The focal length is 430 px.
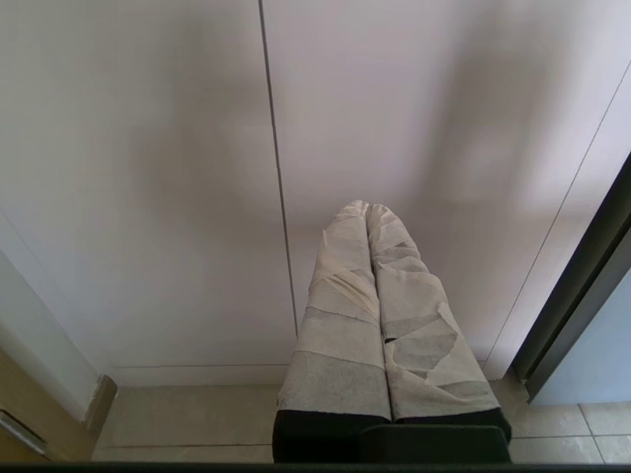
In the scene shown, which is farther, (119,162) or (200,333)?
(200,333)

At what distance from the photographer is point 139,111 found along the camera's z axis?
1.914 ft

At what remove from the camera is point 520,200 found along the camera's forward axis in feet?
2.293

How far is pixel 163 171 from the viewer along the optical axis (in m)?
0.654

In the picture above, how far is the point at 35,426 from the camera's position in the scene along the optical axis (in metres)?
0.834

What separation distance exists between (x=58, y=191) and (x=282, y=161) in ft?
1.153

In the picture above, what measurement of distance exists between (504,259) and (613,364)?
0.397 metres

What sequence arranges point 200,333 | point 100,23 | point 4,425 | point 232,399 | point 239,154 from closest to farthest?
point 100,23 → point 239,154 → point 4,425 → point 200,333 → point 232,399

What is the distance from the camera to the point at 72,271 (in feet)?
2.622

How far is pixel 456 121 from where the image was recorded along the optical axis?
23.45 inches

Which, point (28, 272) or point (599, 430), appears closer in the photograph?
point (28, 272)

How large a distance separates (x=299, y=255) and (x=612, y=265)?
0.552m

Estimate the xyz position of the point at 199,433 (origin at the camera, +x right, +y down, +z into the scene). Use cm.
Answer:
(-28.8, 49.0, 106.9)

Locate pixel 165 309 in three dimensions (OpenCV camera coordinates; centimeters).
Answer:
(-30.8, 14.9, 89.2)

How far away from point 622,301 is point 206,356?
0.876 metres

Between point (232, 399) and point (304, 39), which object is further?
point (232, 399)

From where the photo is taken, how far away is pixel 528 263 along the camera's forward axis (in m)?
0.807

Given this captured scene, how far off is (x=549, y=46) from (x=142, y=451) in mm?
1159

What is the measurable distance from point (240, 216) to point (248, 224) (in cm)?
2.2

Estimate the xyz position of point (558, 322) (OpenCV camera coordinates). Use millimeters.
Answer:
(521, 184, 903)

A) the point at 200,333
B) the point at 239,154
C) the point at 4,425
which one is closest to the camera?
the point at 239,154

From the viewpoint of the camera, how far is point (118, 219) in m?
0.716

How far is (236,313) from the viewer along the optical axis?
2.983ft
